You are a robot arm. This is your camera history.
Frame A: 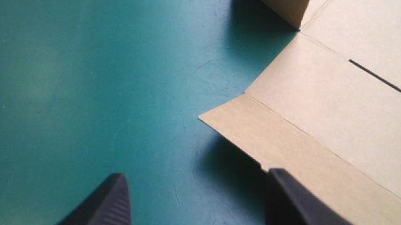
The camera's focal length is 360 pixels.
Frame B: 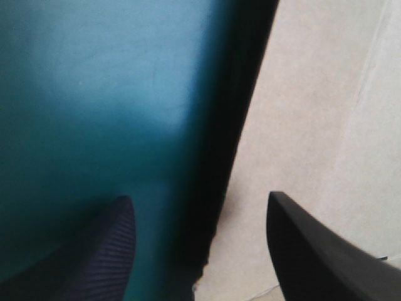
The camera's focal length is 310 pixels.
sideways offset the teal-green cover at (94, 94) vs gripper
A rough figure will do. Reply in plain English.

It's 4 cm left.

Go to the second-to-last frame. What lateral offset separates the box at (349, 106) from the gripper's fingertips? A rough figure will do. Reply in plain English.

About 15 cm right.

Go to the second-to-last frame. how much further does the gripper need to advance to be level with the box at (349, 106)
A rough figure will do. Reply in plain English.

About 23 cm along the axis.

